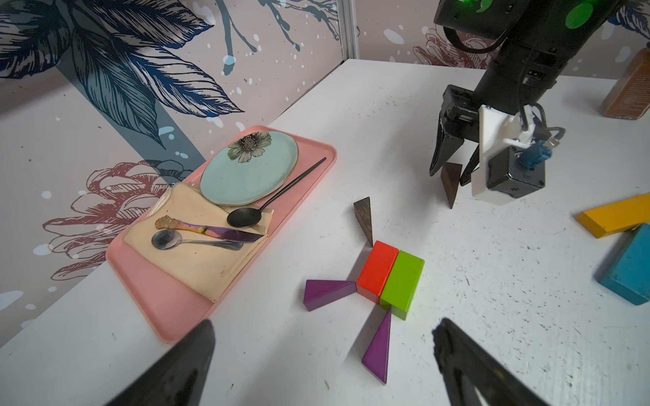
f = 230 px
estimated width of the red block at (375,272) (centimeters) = 3
